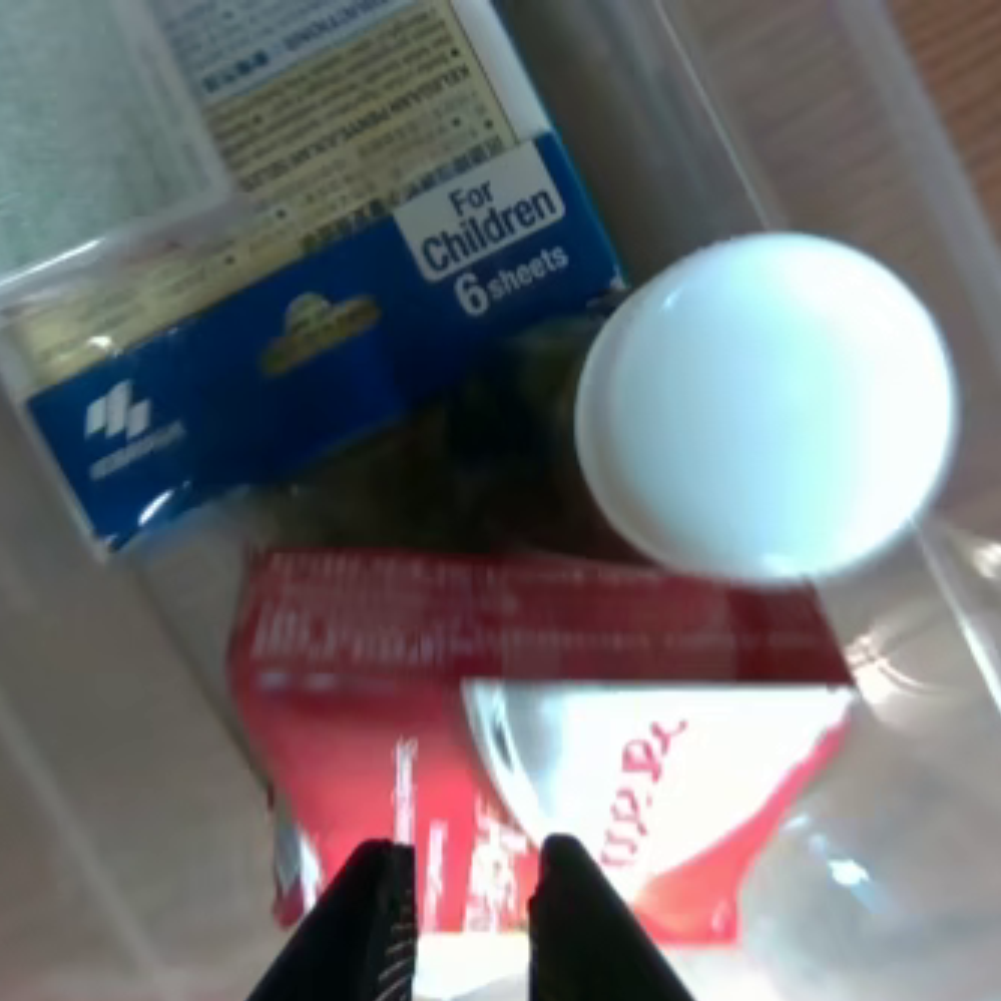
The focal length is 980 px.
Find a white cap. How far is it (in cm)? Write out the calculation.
Pixel: (765, 395)
Opposite edges: (578, 407), (954, 407)
Size in pixels = 954 - 578 = 376 px
Real size ≈ 3.2 cm
Depth = focal length × real size / size in pixels = 980 × 3.2 / 376 = 8.3 cm
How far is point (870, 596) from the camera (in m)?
0.198
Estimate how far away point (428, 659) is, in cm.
13.7
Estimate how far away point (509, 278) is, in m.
0.158
